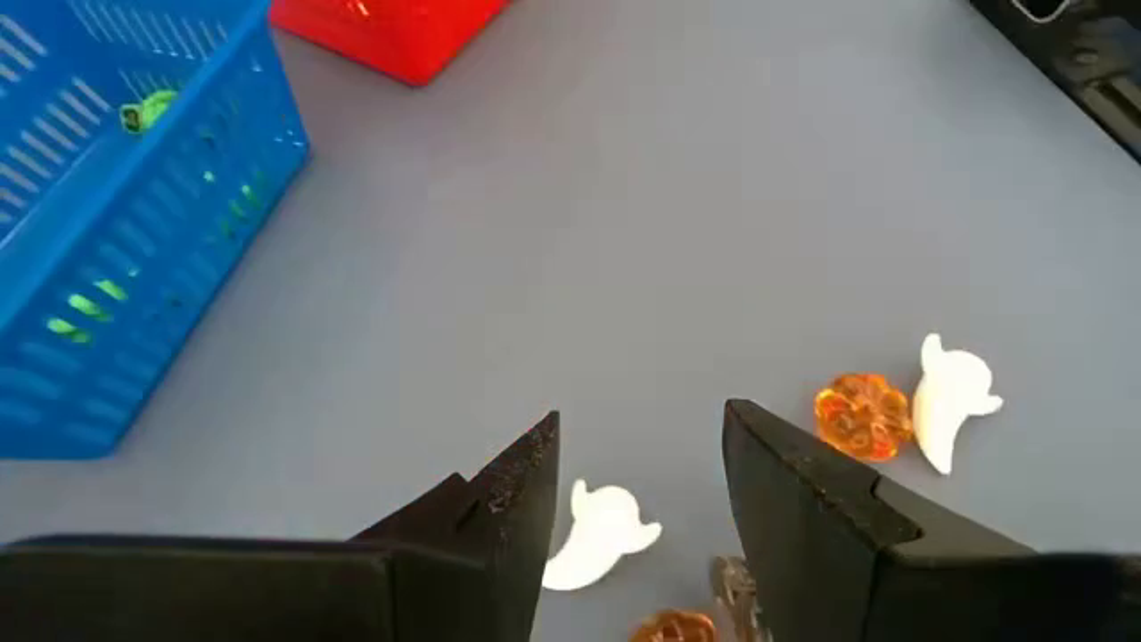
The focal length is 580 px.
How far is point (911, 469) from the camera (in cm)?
15.2
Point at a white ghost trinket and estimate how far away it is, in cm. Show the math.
Location: (952, 393)
Edge pixels: (915, 435), (975, 355)
Size in pixels = √((975 - 915)² + (435 - 355)²) = 100 px
Physical size ≈ 2.7 cm
Depth = focal length × physical size / size in pixels = 580 × 2.7 / 100 = 15.7 cm
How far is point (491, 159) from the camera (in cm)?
21.1
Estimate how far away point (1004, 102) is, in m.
0.205
